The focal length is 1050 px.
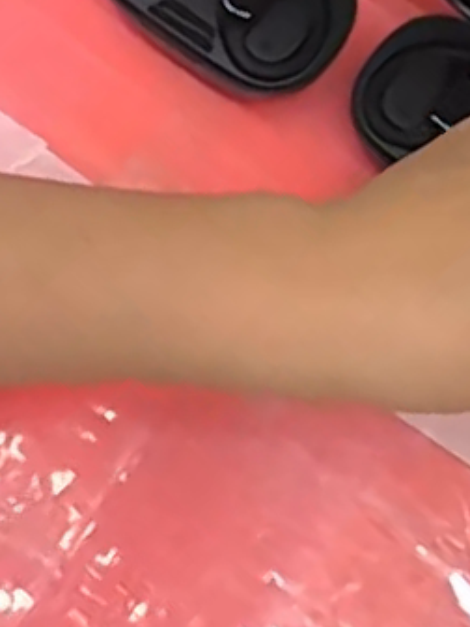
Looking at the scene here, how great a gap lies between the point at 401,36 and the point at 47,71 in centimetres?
12.1

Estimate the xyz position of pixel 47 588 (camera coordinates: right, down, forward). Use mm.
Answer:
(-55, 80, 317)

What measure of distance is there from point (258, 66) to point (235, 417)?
112 millimetres

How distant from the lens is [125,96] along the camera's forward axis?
352mm

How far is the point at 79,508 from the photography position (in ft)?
1.062

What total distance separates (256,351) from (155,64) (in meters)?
0.145

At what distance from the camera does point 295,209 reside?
0.269 metres

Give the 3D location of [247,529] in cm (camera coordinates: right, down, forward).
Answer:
(0.4, 6.4, 32.5)

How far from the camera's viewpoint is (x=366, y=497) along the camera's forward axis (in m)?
0.331

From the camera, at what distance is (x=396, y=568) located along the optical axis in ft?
1.066

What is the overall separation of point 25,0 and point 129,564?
0.191 meters

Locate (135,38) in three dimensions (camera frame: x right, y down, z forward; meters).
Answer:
(-0.035, -0.096, 0.356)

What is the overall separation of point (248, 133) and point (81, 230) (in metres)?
0.113

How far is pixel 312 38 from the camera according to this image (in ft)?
1.099

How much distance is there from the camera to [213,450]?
329 mm

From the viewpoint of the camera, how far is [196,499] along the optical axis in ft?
1.069

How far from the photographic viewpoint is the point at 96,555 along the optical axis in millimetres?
320
